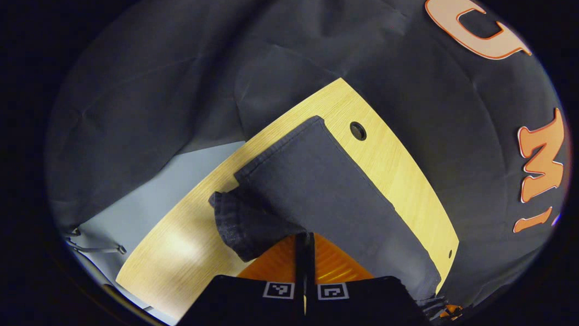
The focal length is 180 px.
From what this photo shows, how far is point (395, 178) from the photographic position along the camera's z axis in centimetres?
41.5

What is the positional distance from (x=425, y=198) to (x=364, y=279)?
1.951ft

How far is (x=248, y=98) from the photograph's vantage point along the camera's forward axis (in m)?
0.680

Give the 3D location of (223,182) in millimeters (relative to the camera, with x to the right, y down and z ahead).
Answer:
(-88, 29, 218)

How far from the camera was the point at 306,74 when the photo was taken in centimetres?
56.2

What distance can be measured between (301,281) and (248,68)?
694 millimetres

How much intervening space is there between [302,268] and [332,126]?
345 mm

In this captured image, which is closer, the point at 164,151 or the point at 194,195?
the point at 194,195

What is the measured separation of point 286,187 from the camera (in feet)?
0.859

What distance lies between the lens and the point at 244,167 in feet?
0.785

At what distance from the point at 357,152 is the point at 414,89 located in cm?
29.6

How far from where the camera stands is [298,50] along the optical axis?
50.1cm

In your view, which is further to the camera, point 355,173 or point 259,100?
point 259,100

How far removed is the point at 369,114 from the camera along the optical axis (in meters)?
0.479

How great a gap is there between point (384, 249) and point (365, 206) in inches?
5.27

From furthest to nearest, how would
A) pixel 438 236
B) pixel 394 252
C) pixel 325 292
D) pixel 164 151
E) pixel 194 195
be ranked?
pixel 164 151, pixel 438 236, pixel 394 252, pixel 194 195, pixel 325 292

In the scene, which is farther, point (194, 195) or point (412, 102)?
point (412, 102)

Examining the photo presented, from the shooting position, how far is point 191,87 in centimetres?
45.4

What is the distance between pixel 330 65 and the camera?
498 mm

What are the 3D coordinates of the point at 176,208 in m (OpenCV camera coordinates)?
(-0.140, 0.063, 0.177)

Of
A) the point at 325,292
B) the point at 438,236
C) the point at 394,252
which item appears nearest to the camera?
the point at 325,292

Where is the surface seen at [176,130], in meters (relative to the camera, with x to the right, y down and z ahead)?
(-0.458, -0.146, 0.594)

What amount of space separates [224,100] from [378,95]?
596 millimetres
